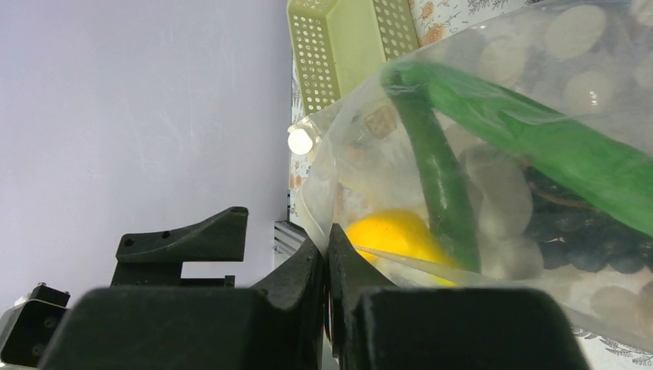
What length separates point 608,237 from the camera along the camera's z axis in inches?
10.78

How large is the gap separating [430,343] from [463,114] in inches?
11.82

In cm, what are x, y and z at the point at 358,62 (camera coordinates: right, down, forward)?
(4.9, -21.8, 57.1)

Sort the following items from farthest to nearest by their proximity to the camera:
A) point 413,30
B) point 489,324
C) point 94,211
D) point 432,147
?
1. point 94,211
2. point 413,30
3. point 432,147
4. point 489,324

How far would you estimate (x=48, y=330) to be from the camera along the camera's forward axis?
23.5 centimetres

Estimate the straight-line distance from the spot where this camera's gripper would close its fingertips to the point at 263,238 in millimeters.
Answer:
785

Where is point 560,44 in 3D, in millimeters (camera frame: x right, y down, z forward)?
(213, -134, 304)

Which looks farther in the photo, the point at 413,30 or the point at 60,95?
the point at 60,95

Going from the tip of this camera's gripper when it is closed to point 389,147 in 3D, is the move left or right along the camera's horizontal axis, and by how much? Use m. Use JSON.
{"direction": "right", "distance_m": 0.043}

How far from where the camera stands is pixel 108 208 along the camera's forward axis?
69.3 cm

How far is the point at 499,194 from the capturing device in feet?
0.927

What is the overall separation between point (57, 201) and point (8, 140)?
5.14 inches

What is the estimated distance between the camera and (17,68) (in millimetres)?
585

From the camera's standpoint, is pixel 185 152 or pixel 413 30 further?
pixel 185 152

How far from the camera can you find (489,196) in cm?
27.9

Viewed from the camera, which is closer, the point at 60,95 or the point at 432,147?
the point at 432,147

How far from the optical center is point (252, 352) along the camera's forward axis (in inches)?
1.45

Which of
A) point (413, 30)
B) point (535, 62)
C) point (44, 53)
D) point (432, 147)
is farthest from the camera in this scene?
point (44, 53)

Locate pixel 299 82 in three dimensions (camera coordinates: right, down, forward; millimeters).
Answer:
(-52, -186, 579)

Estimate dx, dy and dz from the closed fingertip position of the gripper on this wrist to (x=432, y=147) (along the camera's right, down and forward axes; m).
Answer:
(0.080, -0.050, 0.107)

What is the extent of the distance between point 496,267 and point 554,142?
0.123 m

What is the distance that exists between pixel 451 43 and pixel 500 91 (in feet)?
0.278

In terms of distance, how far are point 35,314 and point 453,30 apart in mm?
493

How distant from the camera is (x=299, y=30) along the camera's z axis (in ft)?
1.981

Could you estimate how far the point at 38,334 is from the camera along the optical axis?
229 millimetres

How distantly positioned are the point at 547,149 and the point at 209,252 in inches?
11.89

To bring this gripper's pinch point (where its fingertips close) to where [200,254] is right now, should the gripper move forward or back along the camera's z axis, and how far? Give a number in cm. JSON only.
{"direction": "forward", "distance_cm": 11.7}
